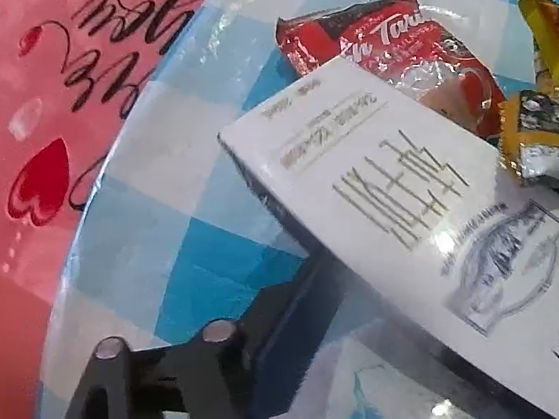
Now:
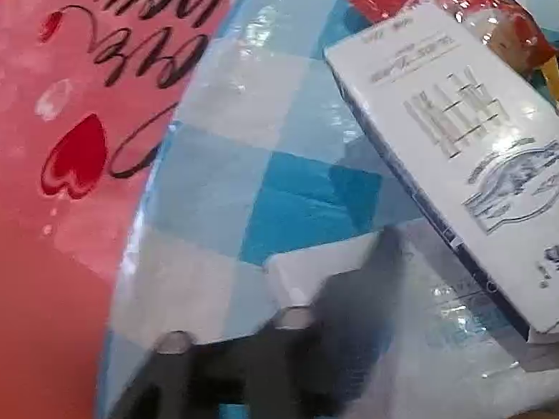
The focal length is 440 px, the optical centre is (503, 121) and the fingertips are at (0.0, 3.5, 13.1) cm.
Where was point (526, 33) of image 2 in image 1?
[478, 94]
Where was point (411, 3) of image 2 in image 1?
[343, 54]
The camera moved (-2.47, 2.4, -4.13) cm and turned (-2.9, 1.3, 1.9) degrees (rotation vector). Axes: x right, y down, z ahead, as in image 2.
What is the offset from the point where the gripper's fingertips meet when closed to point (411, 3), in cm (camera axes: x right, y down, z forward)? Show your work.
Match in image 1: (343, 54)
Lens distortion: small
Without the rotation = (343, 54) rotated by (2.9, -1.3, -1.9) degrees = (328, 36)
Parallax in x = 328 - 411 = -83 px
Pixels from centre = 328 - 503 = -175 px
Depth = (focal length × move right - pixels from centre × move ahead) / parallax = (440 × (-2.47) - (-175) × (-4.13)) / (-83) = (-1086.8 - 722.75) / (-83) = -1809.55 / (-83) = 21.8 cm
Right of the camera ≈ -4.7 cm
Down from the camera ≈ -6.1 cm
From the fingertips = (right, down, depth) - fingertips = (-4.7, -6.1, 21.8) - (0.0, 3.5, 13.1) = (-4.7, -9.6, 8.7) cm
If I closed now, would that point be between the fingertips? no
